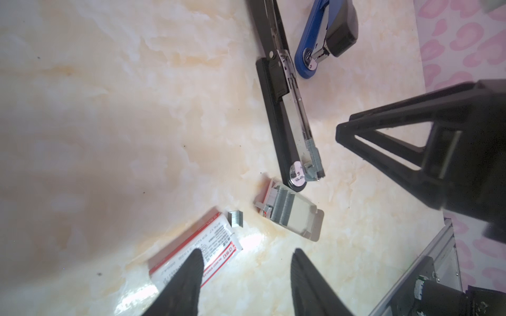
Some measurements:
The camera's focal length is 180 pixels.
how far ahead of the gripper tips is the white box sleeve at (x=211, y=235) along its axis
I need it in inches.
Along the tool axis, the white box sleeve at (x=211, y=235) sits beyond the tool tip by 1.9 in.
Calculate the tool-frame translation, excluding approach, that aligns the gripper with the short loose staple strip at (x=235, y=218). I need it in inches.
The alignment correction needed for the short loose staple strip at (x=235, y=218) in the gripper's own frame is 0.4 in to the left and 1.7 in down.
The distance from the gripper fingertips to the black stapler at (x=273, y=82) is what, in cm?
From the end effector fingertips to the black stapler at (x=273, y=82) it is 16.8 cm.
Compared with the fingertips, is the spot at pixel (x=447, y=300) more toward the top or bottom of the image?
The spot at pixel (x=447, y=300) is nearer the bottom of the image than the fingertips.
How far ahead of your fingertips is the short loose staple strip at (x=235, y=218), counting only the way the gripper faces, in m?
The gripper's remaining advance to be level with the short loose staple strip at (x=235, y=218) is 0.071 m.
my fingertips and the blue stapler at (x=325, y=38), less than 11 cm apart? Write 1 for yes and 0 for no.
0
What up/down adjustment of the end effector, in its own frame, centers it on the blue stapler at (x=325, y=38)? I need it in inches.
For the arm to point straight at the blue stapler at (x=325, y=38), its up/down shift in the tool frame is 4.4 in up.
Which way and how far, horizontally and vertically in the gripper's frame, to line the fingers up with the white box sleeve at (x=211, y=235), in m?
The in-plane displacement from the gripper axis to the white box sleeve at (x=211, y=235) amounts to 0.029 m to the left and 0.037 m down.
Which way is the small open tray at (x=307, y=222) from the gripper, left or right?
The side of the gripper that the small open tray at (x=307, y=222) is on is the right.
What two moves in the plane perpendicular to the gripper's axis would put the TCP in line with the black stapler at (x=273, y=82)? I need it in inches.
The sideways and vertical offset from the gripper's axis to the black stapler at (x=273, y=82) is 1.3 in to the right and 2.7 in up.
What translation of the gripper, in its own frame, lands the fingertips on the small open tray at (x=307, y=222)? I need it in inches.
In the end effector's own frame, reaching the small open tray at (x=307, y=222) takes a move of 3.2 in to the right, 3.4 in down and 4.2 in forward.
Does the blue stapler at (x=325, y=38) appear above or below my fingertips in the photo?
The blue stapler at (x=325, y=38) appears above the fingertips in the photo.
